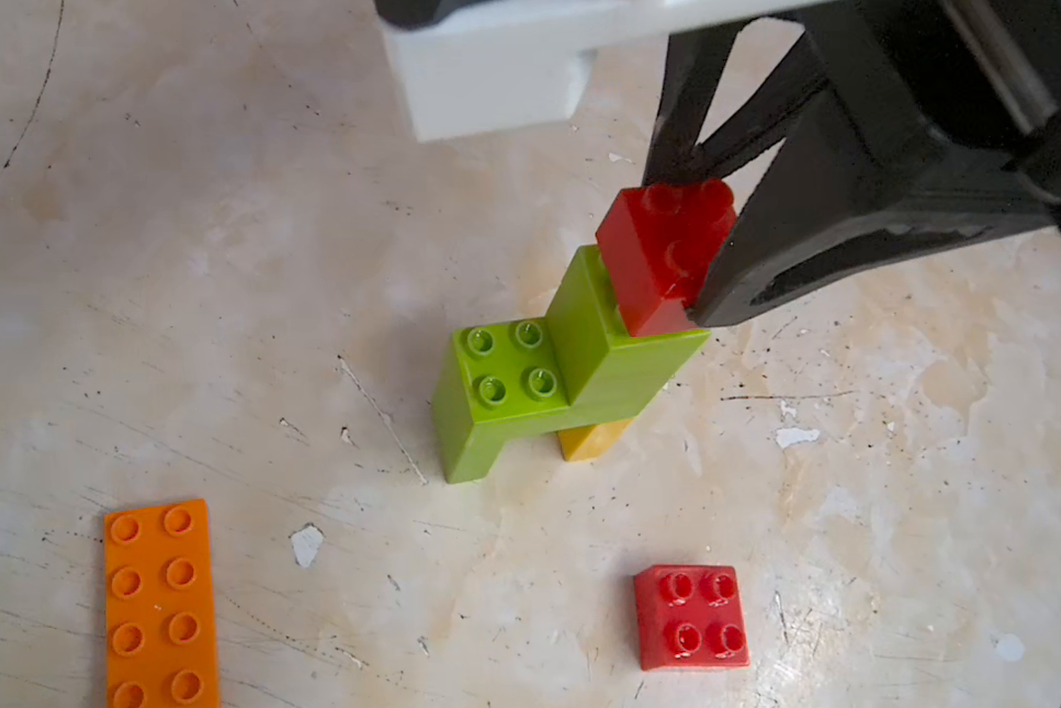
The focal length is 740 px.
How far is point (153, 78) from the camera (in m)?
0.325
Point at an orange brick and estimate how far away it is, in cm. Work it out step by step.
Position in the image: (158, 548)
Edges: (106, 619), (215, 614)
Apparent size = √((215 − 106)² + (619 − 614)²) = 109 px
Actual size ≈ 3.3 cm
Distance = focal length × actual size / apparent size = 740 × 3.3 / 109 = 22.4 cm
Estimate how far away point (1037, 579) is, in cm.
30.5
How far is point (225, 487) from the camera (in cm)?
26.0
